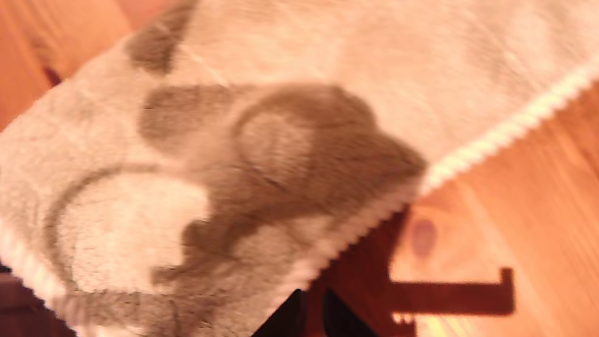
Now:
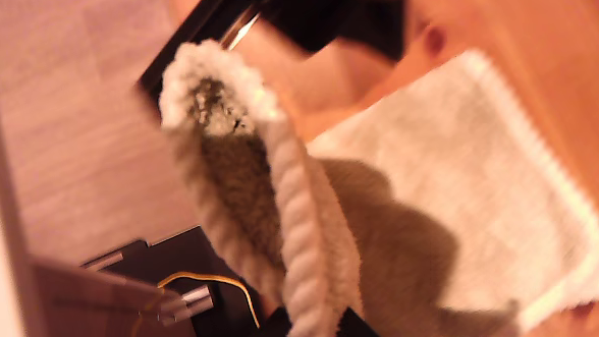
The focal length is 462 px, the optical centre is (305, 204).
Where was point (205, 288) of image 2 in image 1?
hidden
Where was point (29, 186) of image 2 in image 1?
out of view
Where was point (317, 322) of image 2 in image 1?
moved
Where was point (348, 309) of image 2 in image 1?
on the gripper
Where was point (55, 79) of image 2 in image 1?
out of view
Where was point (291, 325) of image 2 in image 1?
on the gripper
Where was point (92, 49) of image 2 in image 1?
out of view
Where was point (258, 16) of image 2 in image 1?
moved
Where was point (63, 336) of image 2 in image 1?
out of view
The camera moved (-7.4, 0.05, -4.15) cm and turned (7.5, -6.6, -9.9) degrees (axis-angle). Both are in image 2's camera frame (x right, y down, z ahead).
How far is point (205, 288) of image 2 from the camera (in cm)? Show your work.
Match in image 1: hidden, so can't triangulate
Depth ≈ 91.1 cm
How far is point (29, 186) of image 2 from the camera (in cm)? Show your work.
Match in image 1: out of view, so can't triangulate
Depth ≈ 121.5 cm
